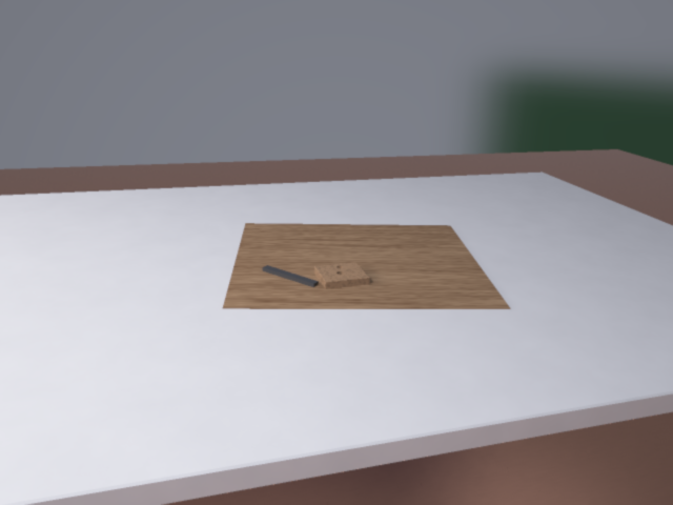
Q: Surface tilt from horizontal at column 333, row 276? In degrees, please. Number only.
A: 3
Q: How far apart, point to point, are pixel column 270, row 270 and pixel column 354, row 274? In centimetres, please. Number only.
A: 13
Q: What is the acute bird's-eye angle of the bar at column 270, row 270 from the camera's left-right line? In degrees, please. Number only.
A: 34
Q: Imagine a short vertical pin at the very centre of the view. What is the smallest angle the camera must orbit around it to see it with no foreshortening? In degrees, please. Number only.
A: 22
